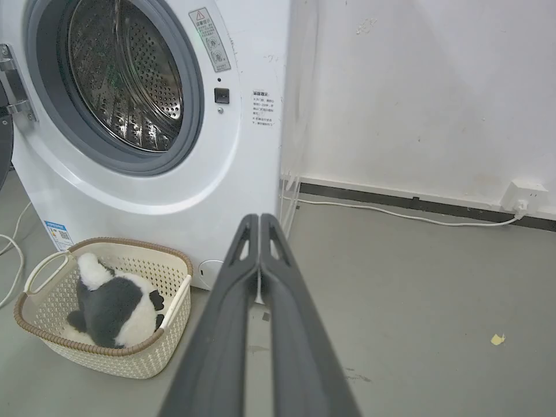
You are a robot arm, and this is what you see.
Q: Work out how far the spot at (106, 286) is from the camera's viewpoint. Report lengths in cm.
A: 55.8
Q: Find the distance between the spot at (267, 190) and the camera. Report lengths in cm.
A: 49.2
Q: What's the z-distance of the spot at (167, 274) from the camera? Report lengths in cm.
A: 64.4
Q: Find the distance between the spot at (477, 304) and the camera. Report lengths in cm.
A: 73.8
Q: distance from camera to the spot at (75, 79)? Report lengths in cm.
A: 55.7
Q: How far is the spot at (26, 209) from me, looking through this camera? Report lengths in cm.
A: 95.3
